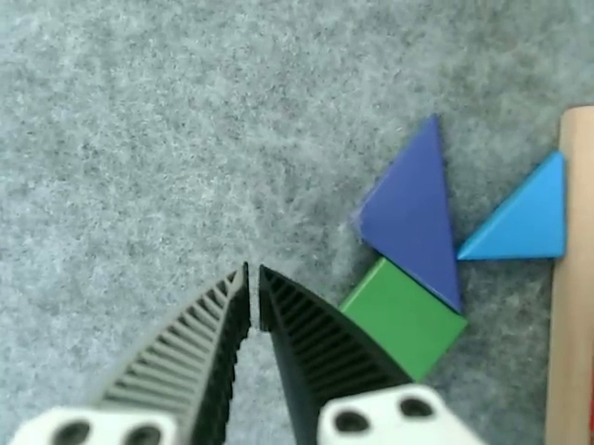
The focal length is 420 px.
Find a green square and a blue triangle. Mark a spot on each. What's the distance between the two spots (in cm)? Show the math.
Green square: at (404, 316), depth: about 13.8 cm
Blue triangle: at (524, 223), depth: about 13.6 cm
Gap across the image: about 4.9 cm
Depth gap = 13.8 - 13.6 = 0.2 cm
Distance = sqrt(gap across the image^2 + depth gap^2) = sqrt(4.9^2 + 0.2^2) = 4.9 cm
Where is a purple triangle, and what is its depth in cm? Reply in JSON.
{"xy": [413, 218], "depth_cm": 13.8}
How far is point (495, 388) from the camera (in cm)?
14.6
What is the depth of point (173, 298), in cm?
15.5
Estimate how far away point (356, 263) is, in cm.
14.9
